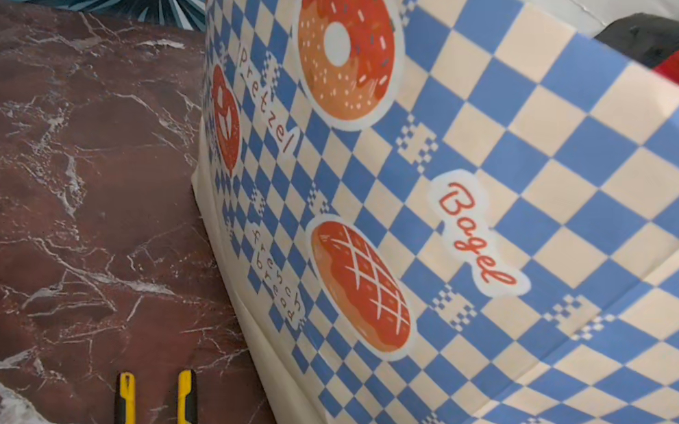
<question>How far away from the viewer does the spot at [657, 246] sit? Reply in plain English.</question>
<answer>About 114 mm.</answer>
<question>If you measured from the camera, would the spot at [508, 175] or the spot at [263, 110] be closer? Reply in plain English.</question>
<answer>The spot at [508, 175] is closest.</answer>
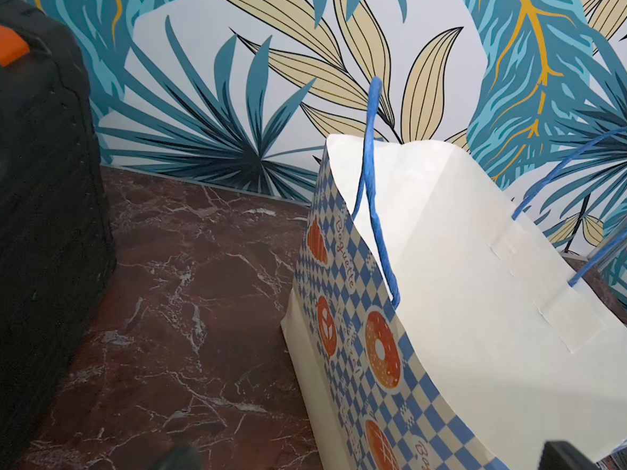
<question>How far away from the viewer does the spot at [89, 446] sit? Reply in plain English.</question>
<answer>About 367 mm.</answer>
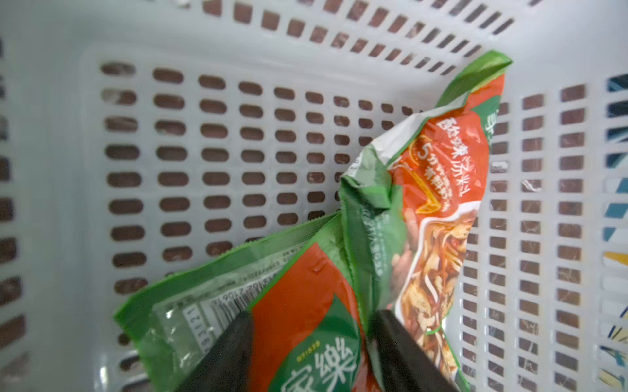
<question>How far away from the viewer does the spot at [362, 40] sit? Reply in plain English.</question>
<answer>About 100 mm.</answer>
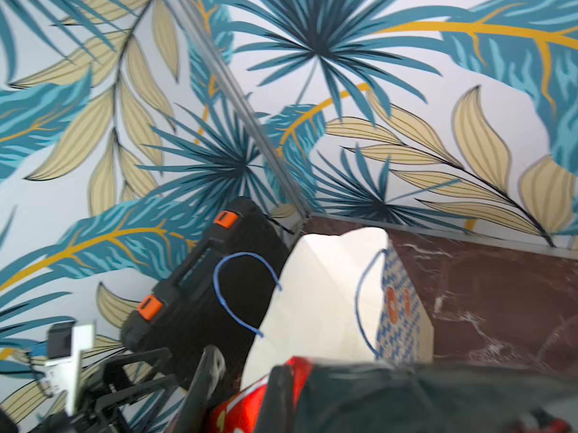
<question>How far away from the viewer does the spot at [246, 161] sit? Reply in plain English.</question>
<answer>About 938 mm.</answer>
